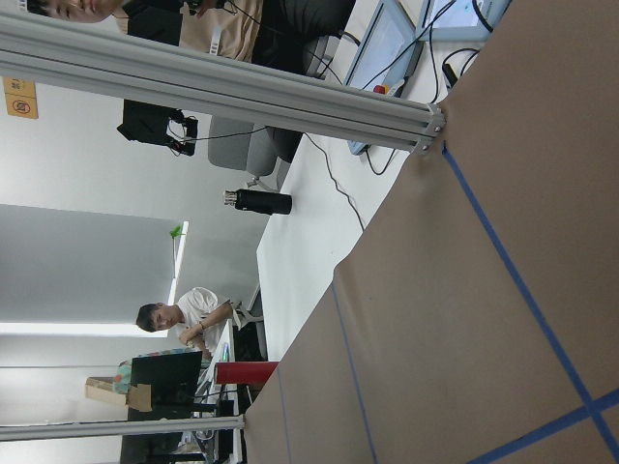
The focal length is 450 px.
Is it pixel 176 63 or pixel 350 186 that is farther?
pixel 350 186

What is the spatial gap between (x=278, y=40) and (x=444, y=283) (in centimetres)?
122.0

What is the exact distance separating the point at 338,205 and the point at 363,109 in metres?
0.606

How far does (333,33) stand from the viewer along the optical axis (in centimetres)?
135.3

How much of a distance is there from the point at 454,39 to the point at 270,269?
3.721 feet

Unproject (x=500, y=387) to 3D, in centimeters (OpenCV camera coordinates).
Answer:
(20.3, 16.7, 47.7)

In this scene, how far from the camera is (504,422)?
468 millimetres

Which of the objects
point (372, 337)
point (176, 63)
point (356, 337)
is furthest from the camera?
point (356, 337)

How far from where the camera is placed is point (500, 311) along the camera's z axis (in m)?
0.486

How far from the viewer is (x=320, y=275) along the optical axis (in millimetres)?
1237

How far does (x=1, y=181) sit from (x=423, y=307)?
314.2 cm

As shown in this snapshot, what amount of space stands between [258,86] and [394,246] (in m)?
0.326

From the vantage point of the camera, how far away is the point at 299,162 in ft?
4.886

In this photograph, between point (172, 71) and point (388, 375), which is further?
point (388, 375)

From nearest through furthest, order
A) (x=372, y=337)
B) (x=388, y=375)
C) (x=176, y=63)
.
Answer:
(x=176, y=63) < (x=388, y=375) < (x=372, y=337)

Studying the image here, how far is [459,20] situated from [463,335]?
495 millimetres

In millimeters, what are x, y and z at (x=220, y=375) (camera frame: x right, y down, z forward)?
(-268, 430, 1324)

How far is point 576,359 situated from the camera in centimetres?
39.7

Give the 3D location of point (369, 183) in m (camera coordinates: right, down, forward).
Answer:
(0.134, -0.107, 1.012)

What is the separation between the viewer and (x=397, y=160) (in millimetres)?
910

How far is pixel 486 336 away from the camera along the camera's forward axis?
501 millimetres

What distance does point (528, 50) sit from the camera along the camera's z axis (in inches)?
18.90

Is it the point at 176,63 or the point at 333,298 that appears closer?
the point at 176,63
